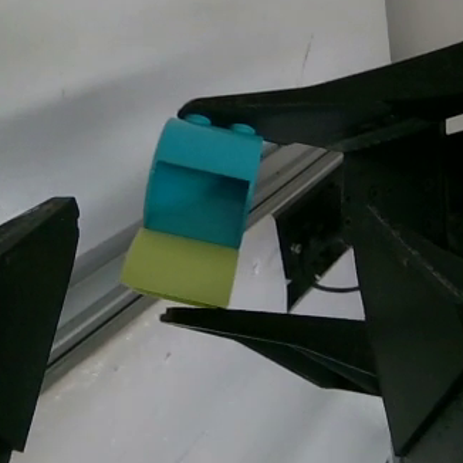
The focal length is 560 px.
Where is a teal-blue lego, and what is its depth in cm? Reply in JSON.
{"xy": [203, 166], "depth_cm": 16.8}
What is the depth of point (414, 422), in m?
0.10
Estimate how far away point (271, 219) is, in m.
0.55
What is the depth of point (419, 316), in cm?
9.6
